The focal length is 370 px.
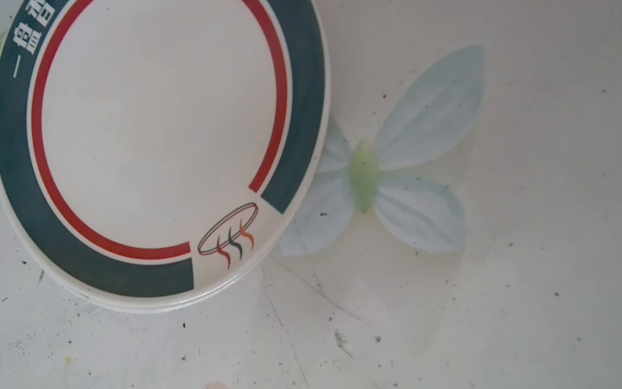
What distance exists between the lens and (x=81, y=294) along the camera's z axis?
0.543 ft

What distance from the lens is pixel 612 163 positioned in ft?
0.617

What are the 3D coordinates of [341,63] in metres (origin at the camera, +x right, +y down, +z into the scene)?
(0.012, -0.058, 0.200)

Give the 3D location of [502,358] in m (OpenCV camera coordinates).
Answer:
(0.081, 0.068, 0.177)

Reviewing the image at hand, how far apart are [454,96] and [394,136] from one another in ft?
0.096

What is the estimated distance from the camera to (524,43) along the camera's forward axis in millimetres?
197

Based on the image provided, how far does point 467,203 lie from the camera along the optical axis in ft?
0.615

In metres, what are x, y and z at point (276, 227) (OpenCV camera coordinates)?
(-0.016, 0.014, 0.165)

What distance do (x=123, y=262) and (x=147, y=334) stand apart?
0.136 feet

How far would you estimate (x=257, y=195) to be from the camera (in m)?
0.175

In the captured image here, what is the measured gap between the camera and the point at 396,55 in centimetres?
19.9

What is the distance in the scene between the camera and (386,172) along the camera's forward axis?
191 millimetres

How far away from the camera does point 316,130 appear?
0.170 meters

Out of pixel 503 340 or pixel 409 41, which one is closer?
pixel 503 340

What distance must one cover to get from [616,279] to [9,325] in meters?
0.306

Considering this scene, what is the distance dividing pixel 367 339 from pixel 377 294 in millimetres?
20

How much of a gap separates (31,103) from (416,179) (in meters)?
0.204

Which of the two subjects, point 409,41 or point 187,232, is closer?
point 187,232

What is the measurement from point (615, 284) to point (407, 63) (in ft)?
0.401

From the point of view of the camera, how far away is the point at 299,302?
18.3cm
